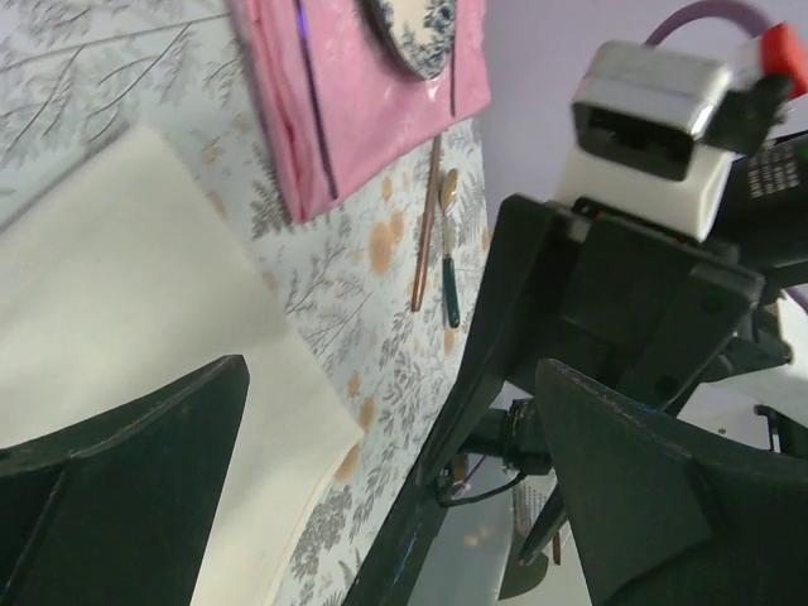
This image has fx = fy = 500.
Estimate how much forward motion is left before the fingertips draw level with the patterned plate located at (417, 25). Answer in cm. 41.5
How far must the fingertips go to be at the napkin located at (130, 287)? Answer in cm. 12.9
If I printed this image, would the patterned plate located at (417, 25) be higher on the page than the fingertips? yes
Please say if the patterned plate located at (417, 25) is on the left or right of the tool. right
